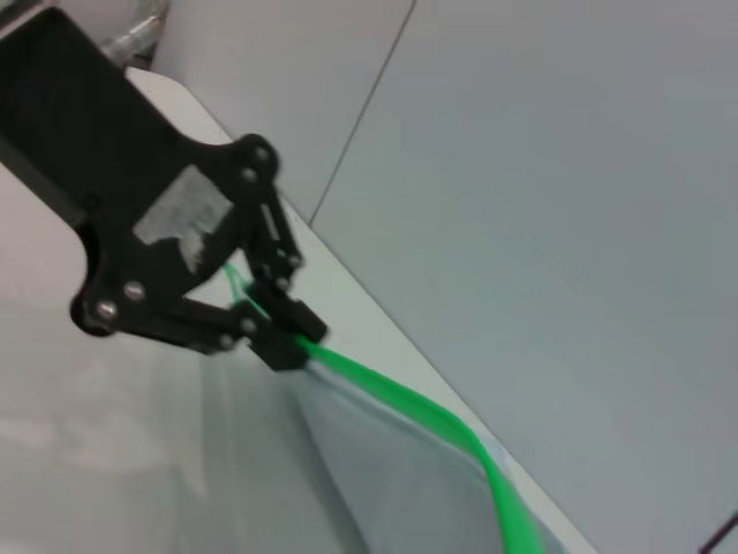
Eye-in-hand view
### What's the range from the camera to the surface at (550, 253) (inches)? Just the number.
18.2

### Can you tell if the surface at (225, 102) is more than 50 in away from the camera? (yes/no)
no

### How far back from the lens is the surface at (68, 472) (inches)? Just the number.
11.8

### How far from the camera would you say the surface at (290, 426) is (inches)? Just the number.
15.4

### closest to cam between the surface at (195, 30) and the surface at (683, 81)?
surface at (683, 81)

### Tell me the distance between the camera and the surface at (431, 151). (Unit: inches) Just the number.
21.1

